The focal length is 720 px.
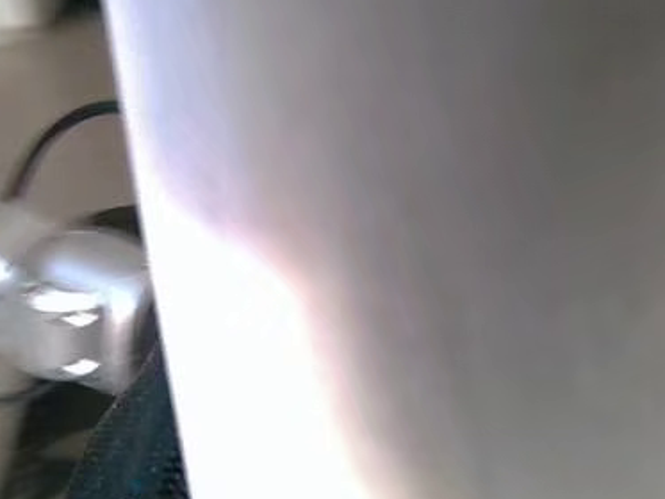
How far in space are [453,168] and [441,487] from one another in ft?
0.09

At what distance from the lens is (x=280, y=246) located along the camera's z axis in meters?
0.06

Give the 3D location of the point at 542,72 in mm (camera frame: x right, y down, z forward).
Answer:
(14, -12, 48)

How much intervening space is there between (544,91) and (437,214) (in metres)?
0.01

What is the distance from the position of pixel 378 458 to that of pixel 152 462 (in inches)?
0.84

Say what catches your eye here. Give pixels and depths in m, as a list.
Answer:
- leg (484, 196): 0.052 m

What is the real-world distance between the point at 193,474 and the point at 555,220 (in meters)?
0.04

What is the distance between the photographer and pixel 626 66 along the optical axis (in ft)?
0.16

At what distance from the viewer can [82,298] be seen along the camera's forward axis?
28.6 cm

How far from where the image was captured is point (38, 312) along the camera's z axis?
29.7 centimetres

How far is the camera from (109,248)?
296mm

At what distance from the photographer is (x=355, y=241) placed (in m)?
0.06

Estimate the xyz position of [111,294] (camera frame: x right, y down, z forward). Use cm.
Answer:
(-8.4, 1.7, 28.0)

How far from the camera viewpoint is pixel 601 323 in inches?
2.19

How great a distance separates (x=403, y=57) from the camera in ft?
0.16
